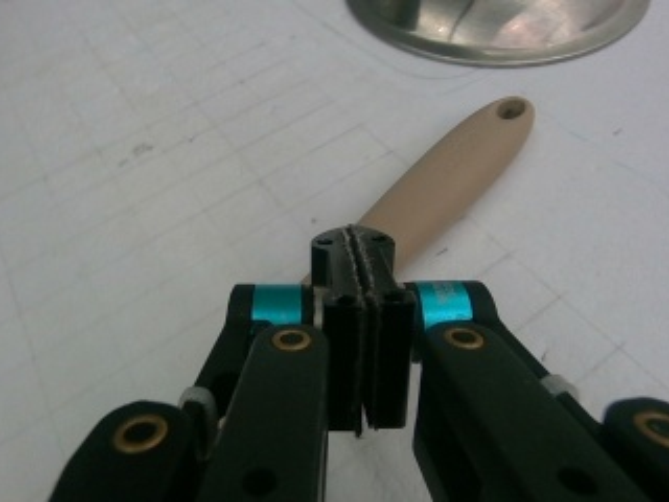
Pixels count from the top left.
1. Find the distance between the spot at pixel x=329, y=208 and the camera.
[a] 5.7 centimeters
[b] 16.2 centimeters
[c] 9.6 centimeters
[d] 3.4 centimeters
[b] 16.2 centimeters
2. Depth estimate for the spot at pixel x=492, y=149, please.
[a] 33.3 centimeters
[b] 16.0 centimeters
[c] 3.7 centimeters
[d] 7.7 centimeters
[b] 16.0 centimeters
3. Determine whether the spot at pixel x=308, y=76 is positioned farther from the camera than the spot at pixel x=555, y=300.
[a] No
[b] Yes
[b] Yes
4. What's the as-the-crow-flies distance from the spot at pixel x=555, y=300 to the spot at pixel x=84, y=107?
[a] 20.9 centimeters
[b] 33.2 centimeters
[c] 52.5 centimeters
[d] 13.2 centimeters
[a] 20.9 centimeters
5. Length of the straight line joining the spot at pixel x=492, y=149 and the spot at pixel x=465, y=239?
[a] 1.6 centimeters
[b] 3.4 centimeters
[b] 3.4 centimeters
6. Looking at this photo, what's the depth of the spot at pixel x=304, y=245?
[a] 8.0 centimeters
[b] 15.3 centimeters
[b] 15.3 centimeters
7. Give me the range from the camera to the spot at pixel x=84, y=107.
[a] 20.3 centimeters
[b] 3.1 centimeters
[c] 10.8 centimeters
[d] 5.8 centimeters
[a] 20.3 centimeters
